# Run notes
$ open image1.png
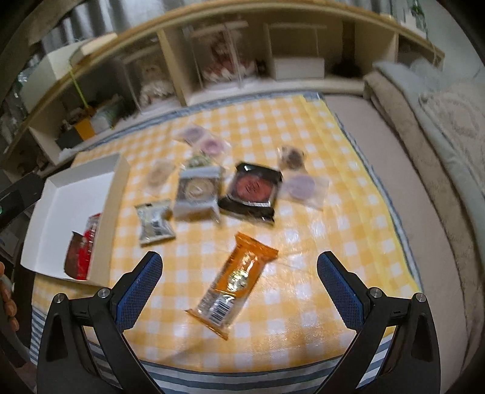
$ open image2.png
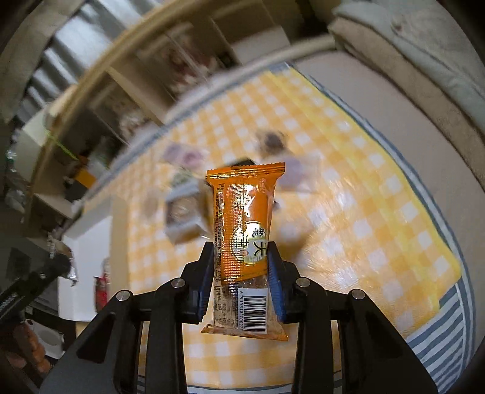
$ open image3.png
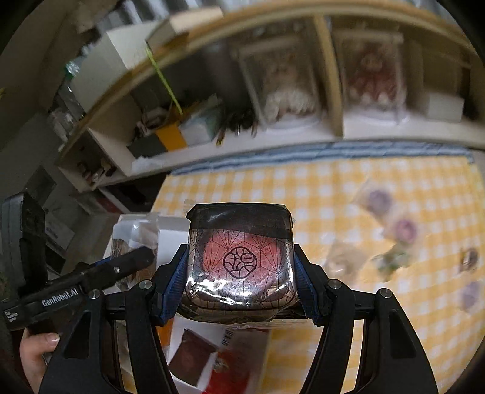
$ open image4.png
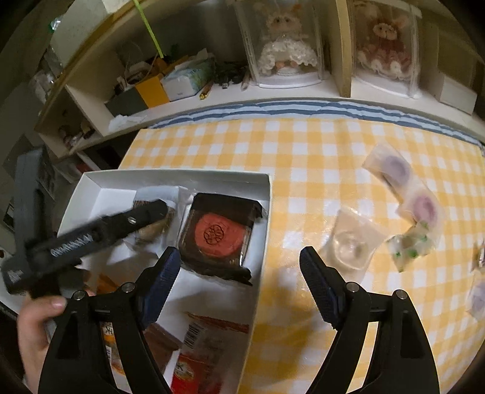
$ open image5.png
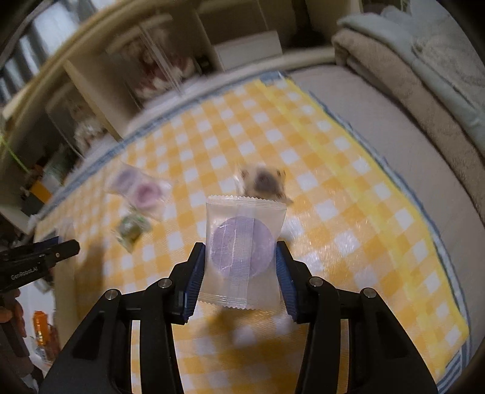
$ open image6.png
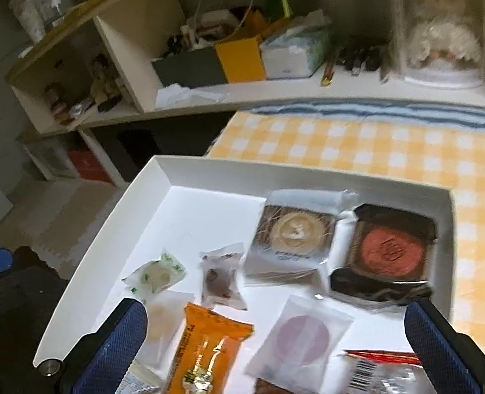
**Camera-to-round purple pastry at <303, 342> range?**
20.8 centimetres.

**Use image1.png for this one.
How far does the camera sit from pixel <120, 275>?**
23.6 centimetres.

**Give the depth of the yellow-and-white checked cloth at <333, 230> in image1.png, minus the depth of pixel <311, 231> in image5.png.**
7.1 centimetres.

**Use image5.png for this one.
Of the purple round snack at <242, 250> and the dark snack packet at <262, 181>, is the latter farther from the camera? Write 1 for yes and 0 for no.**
1

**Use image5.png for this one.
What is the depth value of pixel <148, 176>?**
24.4 centimetres.

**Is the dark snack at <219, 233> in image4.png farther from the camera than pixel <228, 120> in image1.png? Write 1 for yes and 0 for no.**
0

